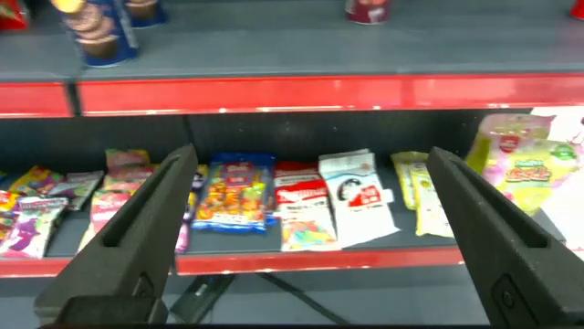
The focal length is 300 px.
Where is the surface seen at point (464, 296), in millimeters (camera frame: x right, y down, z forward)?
(560, 405, 957)

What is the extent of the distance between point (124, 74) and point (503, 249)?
0.393 meters

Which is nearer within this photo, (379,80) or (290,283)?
(379,80)

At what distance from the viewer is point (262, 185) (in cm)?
72.5

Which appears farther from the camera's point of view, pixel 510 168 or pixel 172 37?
pixel 510 168

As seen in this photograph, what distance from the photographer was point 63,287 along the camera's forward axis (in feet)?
0.219

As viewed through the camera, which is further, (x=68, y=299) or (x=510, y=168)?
(x=510, y=168)

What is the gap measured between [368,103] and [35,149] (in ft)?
2.950

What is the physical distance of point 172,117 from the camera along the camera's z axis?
74.3 centimetres

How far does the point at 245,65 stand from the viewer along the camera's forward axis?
36.7 cm

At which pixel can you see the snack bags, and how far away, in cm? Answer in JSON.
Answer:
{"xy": [351, 196], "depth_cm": 68.8}

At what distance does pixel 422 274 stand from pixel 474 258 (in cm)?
103.3

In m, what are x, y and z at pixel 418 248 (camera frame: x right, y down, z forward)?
(0.279, 0.170, 0.652)

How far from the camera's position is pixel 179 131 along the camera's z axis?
0.769 m

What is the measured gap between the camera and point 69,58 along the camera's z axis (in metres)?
0.388

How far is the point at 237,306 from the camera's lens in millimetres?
943

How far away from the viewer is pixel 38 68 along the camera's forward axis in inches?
14.46

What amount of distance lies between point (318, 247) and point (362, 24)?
1.425 ft
